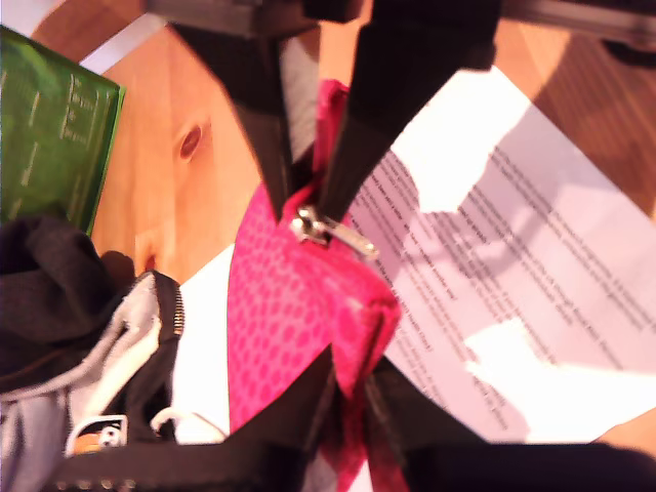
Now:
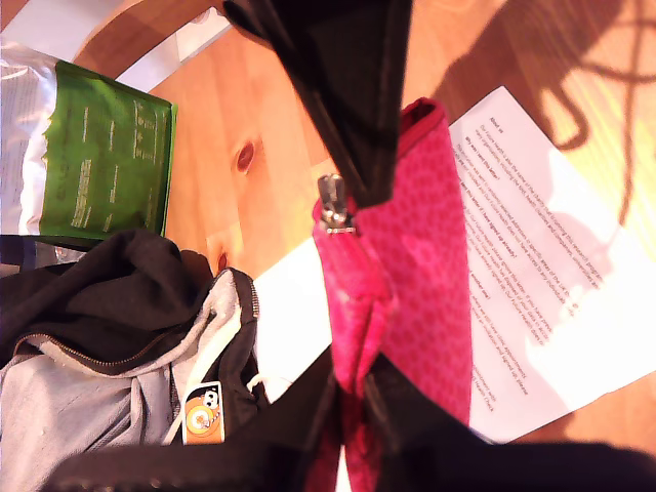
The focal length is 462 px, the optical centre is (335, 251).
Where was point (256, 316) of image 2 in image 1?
[179, 333]
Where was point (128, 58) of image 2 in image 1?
[87, 46]
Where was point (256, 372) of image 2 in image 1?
[167, 405]
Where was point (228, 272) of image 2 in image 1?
[150, 275]
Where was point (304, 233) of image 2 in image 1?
hidden
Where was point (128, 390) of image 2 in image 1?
[2, 418]
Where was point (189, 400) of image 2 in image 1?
[80, 437]
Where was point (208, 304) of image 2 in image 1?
[120, 315]
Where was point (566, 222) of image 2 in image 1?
[574, 219]
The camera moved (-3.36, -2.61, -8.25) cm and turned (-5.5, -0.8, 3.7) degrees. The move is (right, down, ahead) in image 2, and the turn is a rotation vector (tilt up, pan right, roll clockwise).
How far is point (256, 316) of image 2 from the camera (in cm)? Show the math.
Match in image 1: (179, 333)
Lens distortion: small
Without the rotation = (179, 333) rotated by (5.5, 0.8, -3.7) degrees = (192, 297)
Disparity in x = 192 - 256 = -64 px
Pixels from centre = 192 - 335 = -143 px
Depth = (focal length * move right - pixels from centre * move ahead) / disparity = (462 * (-3.36) - (-143) * (-8.25)) / (-64) = (-1552.32 - 1179.75) / (-64) = -2732.07 / (-64) = 42.7 cm
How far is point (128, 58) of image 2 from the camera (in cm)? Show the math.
Match in image 1: (87, 46)
Lens distortion: small
Without the rotation = (87, 46) rotated by (5.5, 0.8, -3.7) degrees = (69, 10)
Disparity in x = 69 - 128 = -59 px
Pixels from centre = 69 - 335 = -266 px
Depth = (focal length * move right - pixels from centre * move ahead) / disparity = (462 * (-3.36) - (-266) * (-8.25)) / (-59) = (-1552.32 - 2194.5) / (-59) = -3746.82 / (-59) = 63.5 cm
